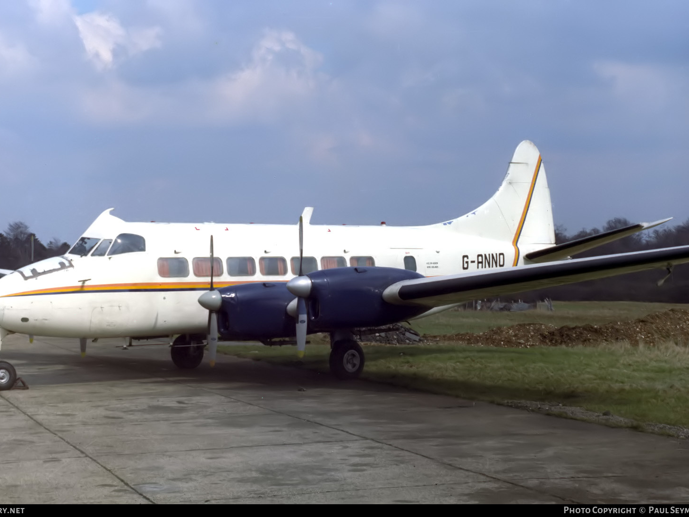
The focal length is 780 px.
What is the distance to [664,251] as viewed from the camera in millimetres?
10490

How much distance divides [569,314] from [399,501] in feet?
60.9

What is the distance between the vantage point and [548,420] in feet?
31.8

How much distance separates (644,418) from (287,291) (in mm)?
5948

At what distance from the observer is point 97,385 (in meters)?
12.9

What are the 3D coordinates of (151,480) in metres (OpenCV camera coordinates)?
(-1.64, 1.89, 6.58)

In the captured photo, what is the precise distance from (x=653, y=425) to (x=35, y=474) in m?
6.80

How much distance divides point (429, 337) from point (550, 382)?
8763mm

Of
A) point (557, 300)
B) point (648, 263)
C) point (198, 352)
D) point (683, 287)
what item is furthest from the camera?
point (557, 300)

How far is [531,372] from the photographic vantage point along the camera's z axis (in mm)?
14056

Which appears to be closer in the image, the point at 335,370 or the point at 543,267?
the point at 543,267

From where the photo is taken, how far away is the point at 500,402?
1105 cm

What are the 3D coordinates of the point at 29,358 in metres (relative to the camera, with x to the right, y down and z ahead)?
(-7.07, 2.25, 17.34)

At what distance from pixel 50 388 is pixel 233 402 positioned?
347 centimetres

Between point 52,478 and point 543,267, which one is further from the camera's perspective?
point 543,267

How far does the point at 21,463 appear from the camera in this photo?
721cm

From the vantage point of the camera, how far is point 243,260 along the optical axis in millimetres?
14203

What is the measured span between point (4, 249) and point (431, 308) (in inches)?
1106

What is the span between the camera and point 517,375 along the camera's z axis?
13723 mm

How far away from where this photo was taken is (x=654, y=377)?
43.5 ft

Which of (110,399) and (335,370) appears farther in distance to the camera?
(335,370)

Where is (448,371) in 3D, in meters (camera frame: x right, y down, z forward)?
(1.94, 2.11, 14.47)

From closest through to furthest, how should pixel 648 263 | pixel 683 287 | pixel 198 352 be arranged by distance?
1. pixel 648 263
2. pixel 198 352
3. pixel 683 287
